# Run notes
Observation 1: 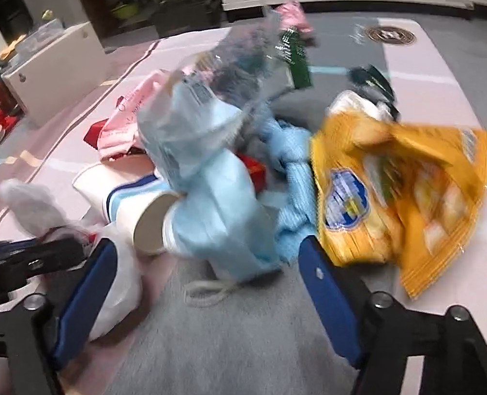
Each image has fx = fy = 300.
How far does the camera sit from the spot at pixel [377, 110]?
20.2 cm.

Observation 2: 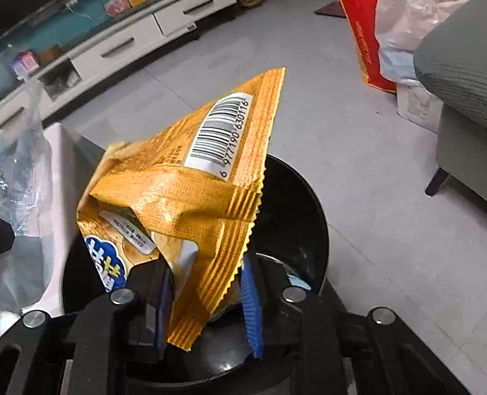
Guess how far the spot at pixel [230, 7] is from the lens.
186.7 cm.

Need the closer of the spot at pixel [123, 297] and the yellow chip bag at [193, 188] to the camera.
The spot at pixel [123, 297].

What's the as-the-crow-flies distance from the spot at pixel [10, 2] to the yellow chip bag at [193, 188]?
217.8 cm.

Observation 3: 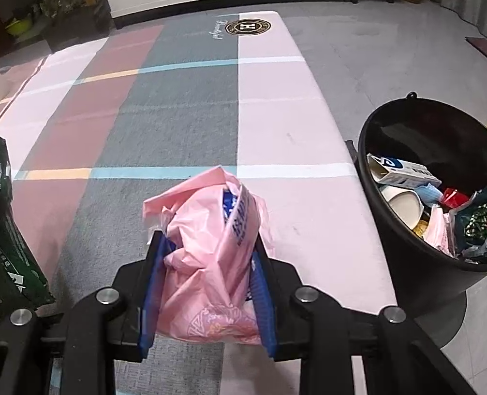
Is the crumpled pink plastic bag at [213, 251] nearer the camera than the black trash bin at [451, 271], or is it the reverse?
The crumpled pink plastic bag.

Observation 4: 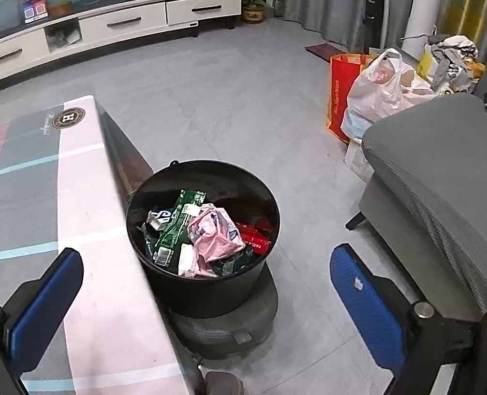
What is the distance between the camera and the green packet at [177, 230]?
42.8 cm.

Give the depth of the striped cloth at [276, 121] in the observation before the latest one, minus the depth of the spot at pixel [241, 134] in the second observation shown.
19.9 cm.

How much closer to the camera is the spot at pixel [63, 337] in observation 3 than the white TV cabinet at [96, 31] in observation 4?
148.5 cm.

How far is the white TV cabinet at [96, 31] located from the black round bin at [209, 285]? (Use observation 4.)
190.2 cm.

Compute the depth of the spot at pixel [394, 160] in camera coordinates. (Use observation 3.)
33.6 cm.

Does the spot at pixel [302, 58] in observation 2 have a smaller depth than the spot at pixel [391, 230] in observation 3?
No.

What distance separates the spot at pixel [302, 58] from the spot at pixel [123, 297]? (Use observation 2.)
137.8 cm.

